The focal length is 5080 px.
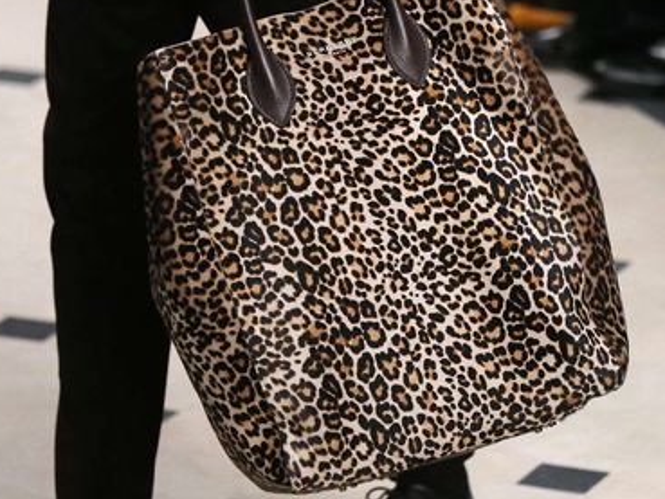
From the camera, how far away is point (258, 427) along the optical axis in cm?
558

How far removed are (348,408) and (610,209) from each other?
178 inches

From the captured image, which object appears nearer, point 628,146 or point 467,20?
point 467,20

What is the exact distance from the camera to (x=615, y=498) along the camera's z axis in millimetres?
7578

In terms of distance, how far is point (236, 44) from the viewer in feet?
18.2

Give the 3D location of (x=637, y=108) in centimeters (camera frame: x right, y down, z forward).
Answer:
(68, -32, 1141)

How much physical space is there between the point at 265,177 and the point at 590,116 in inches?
230

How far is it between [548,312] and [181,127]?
47 centimetres

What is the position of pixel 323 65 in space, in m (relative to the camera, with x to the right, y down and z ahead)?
(-0.01, -0.20, 5.59)

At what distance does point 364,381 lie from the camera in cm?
559

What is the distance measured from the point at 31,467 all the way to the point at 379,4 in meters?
2.27

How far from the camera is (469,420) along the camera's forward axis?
5.65m

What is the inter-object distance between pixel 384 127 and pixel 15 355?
3120mm

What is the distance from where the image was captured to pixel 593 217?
594cm

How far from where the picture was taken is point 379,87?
221 inches

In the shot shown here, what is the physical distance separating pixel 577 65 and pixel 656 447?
4.03m

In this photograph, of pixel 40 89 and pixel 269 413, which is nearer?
pixel 269 413

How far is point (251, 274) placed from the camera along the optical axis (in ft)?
18.1

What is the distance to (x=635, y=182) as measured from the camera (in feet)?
34.1

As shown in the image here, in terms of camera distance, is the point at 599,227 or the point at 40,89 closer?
the point at 599,227

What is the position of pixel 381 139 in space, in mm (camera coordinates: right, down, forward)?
(54, -121, 5605)
